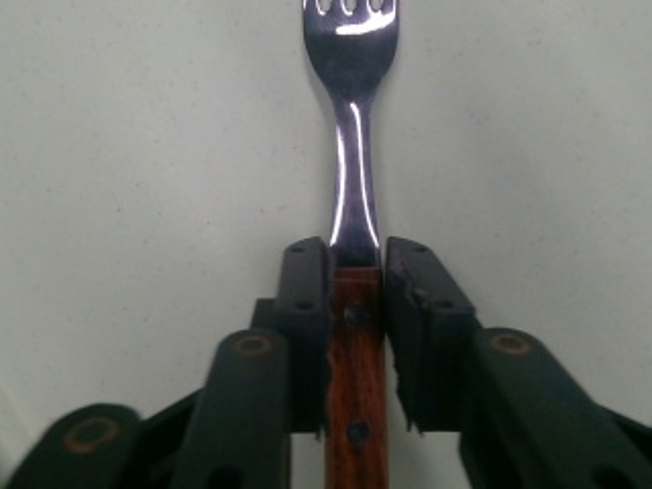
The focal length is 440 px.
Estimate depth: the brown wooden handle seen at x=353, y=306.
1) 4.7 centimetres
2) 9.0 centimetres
2)
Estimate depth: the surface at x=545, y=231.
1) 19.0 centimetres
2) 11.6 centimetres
2)
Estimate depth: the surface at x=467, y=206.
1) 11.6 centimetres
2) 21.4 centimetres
1)
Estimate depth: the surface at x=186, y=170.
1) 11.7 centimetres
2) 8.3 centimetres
1)
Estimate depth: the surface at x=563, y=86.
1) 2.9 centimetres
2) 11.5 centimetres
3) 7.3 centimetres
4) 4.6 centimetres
2)
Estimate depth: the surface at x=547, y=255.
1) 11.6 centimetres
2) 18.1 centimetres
1)
